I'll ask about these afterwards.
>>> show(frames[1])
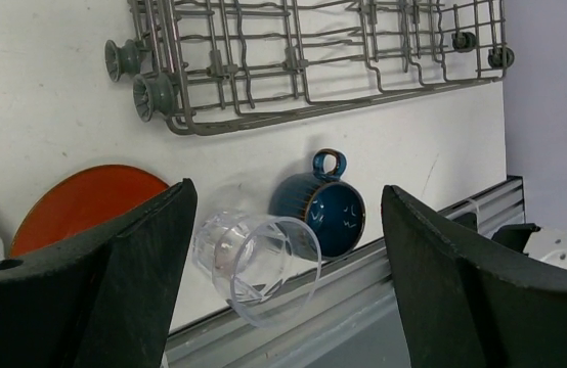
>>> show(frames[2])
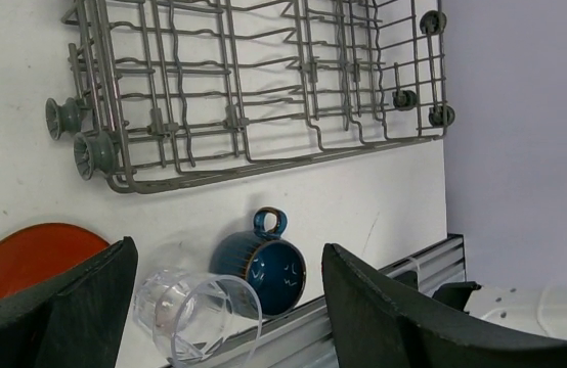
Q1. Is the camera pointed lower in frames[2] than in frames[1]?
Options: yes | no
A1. no

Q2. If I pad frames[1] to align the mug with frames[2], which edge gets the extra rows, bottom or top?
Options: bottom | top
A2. top

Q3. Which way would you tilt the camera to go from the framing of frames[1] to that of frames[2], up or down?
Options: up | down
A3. up

